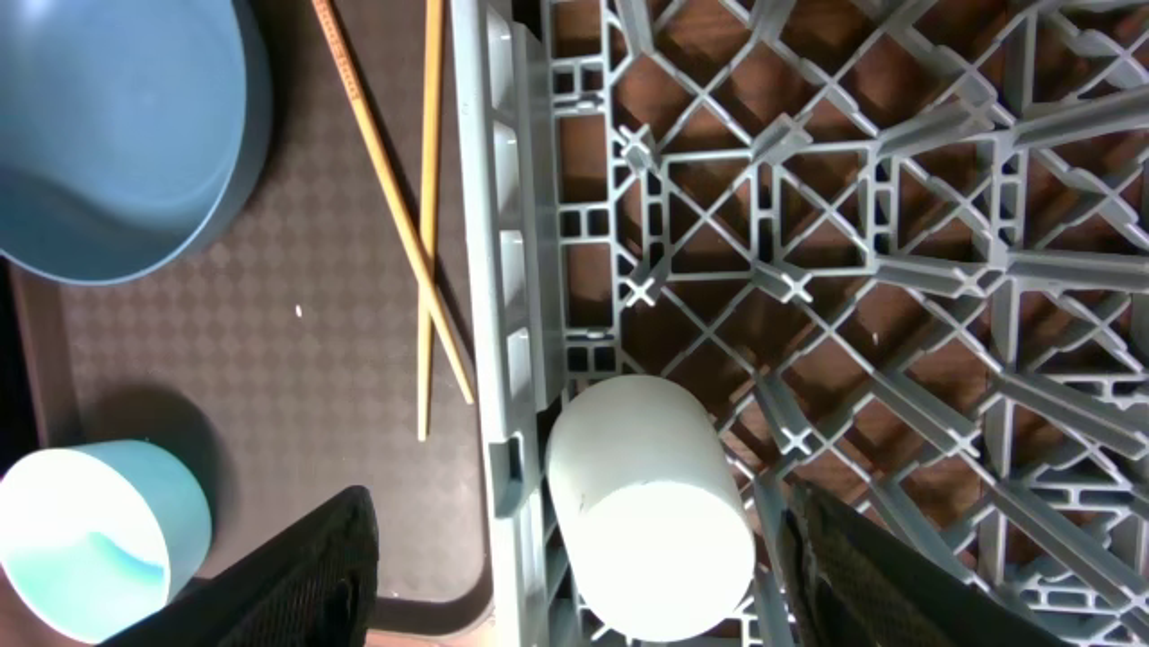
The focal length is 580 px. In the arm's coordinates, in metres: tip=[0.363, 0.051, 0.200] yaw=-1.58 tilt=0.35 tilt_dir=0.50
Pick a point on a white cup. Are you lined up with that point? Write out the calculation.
White cup: pixel (643, 491)
Where the gripper would land: (643, 342)
Error right in the image ≈ 0.008 m
Error up in the image ≈ -0.028 m
Image right, in the arm's axes = (cos(yaw), sin(yaw)) = (cos(-1.58), sin(-1.58)) = (-0.009, -1.000)
Image up, in the arm's axes = (-sin(yaw), cos(yaw)) = (1.000, -0.009)
Move = error right * image right + error up * image up = 0.008 * (-0.009, -1.000) + (-0.028) * (1.000, -0.009) = (-0.028, -0.008) m
Target = tip + move = (0.363, 0.051) + (-0.028, -0.008) = (0.335, 0.043) m
Length of the move = sqrt((-0.028)^2 + (-0.008)^2) = 0.029 m
Lined up (within 0.02 m)? 0.029 >= 0.02, so no
